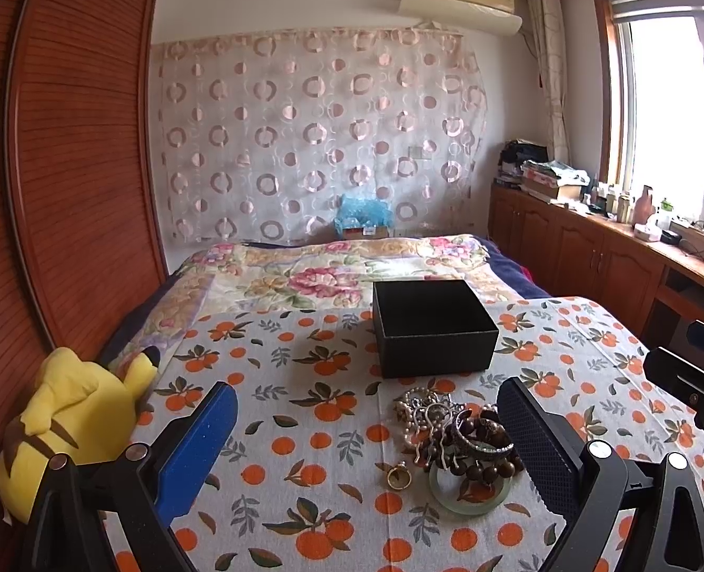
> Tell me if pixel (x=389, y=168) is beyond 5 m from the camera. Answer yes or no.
no
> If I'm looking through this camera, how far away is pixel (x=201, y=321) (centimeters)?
around 45.1 cm
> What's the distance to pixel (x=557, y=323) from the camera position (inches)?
around 16.6 in
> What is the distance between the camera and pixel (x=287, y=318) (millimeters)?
around 460 mm
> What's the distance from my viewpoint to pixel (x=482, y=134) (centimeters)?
around 201.8 cm
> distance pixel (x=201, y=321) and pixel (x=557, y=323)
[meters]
around 0.543 m
